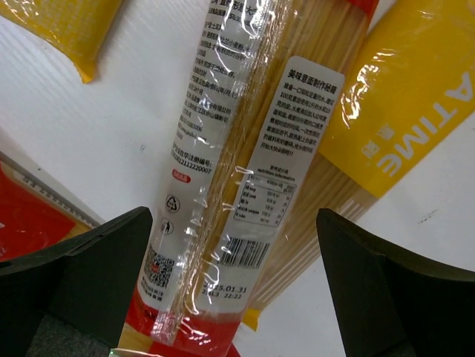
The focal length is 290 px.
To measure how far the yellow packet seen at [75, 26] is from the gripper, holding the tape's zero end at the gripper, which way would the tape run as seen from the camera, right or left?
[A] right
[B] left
[B]
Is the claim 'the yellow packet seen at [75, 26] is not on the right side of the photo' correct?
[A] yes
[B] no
[A]
